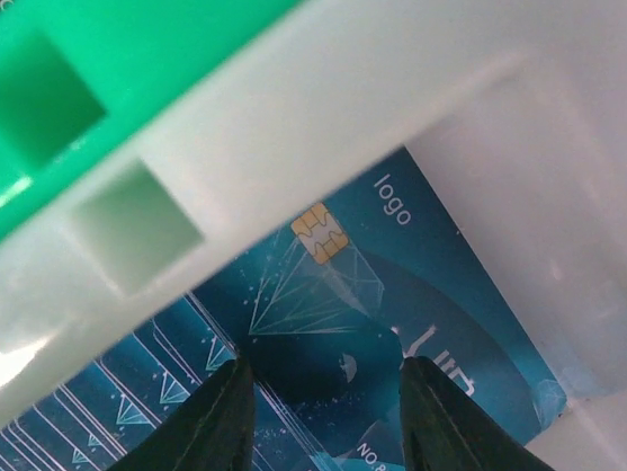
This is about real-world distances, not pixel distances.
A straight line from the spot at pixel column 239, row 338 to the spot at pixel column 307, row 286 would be 19 mm long.
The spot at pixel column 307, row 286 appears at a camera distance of 97 mm.
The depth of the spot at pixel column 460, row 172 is 100 mm.
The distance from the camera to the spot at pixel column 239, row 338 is 97 mm.
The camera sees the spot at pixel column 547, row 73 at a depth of 98 mm.
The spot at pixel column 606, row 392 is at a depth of 118 mm.
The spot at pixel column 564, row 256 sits 108 mm from the camera.
